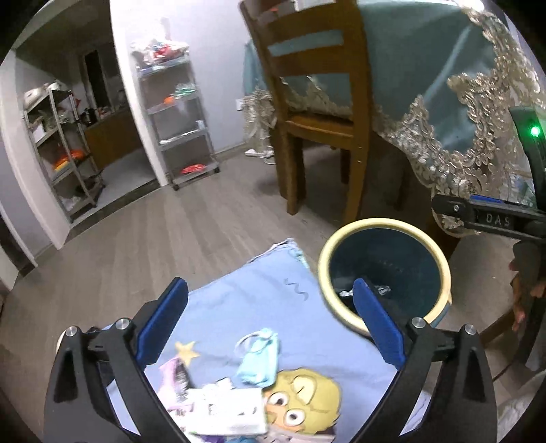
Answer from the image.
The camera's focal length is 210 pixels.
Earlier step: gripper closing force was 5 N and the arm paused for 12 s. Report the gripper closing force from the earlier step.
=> The gripper closing force was 5 N.
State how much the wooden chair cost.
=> Can't tell from the photo.
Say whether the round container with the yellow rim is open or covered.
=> Open.
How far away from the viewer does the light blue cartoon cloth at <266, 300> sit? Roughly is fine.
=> It's roughly 35 cm from the lens.
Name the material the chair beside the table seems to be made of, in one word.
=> Wood
